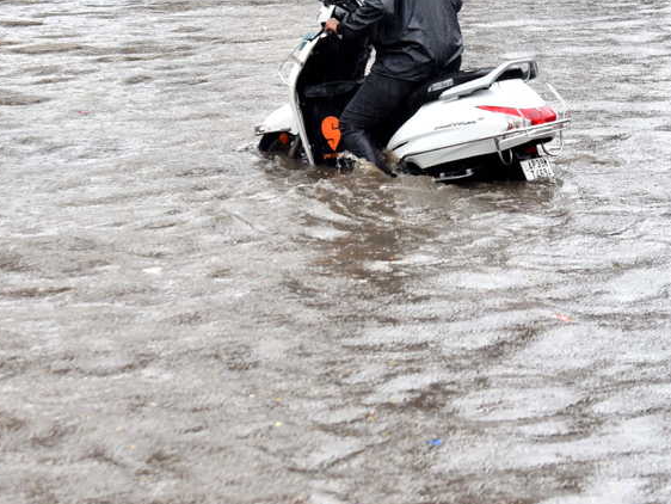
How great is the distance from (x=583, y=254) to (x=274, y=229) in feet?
4.53

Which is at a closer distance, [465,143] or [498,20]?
[465,143]

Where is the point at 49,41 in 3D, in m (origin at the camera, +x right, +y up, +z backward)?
(-2.30, 1.70, -12.66)

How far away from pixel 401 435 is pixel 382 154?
3056 mm

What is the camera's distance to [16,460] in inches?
179

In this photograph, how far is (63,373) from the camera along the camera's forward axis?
5236 mm

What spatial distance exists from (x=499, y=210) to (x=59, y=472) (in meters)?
3.35

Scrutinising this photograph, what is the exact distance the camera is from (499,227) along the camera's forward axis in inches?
277

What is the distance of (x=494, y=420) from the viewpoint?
15.8ft

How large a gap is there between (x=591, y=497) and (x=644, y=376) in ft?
3.27

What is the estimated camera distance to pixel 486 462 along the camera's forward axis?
14.8 feet

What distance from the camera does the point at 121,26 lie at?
13368 millimetres

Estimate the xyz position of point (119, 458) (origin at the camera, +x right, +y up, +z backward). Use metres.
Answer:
(-0.62, -0.59, -4.55)

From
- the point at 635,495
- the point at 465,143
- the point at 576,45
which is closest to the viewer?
the point at 635,495

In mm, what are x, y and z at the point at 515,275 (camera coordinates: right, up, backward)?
(725, -94, -6335)

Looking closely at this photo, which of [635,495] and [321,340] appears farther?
[321,340]

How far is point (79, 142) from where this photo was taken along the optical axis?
29.3 ft

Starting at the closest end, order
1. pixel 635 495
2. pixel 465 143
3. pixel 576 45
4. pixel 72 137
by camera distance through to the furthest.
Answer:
pixel 635 495 → pixel 465 143 → pixel 72 137 → pixel 576 45

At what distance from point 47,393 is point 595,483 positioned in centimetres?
179

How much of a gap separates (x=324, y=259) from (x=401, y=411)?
174cm

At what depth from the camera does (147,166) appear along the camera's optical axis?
27.2 feet

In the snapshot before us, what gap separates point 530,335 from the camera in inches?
221
